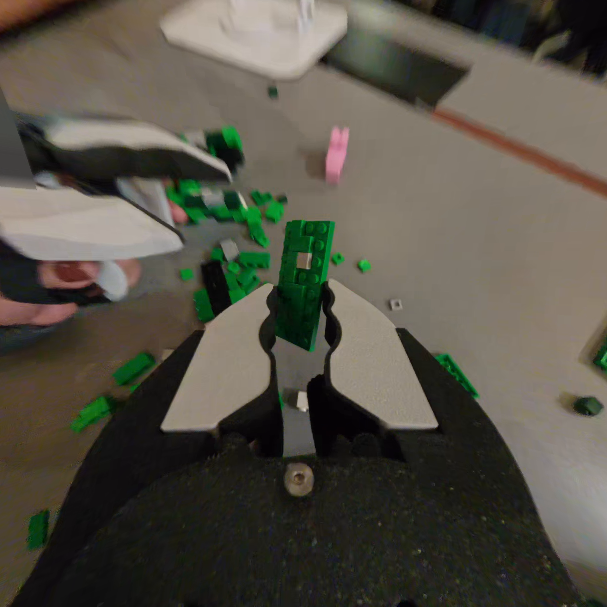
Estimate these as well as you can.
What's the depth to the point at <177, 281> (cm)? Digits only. 21.1
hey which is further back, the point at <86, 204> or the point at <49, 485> point at <49, 485>
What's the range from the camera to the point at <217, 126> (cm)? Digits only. 28.4
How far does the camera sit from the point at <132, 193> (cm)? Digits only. 14.7
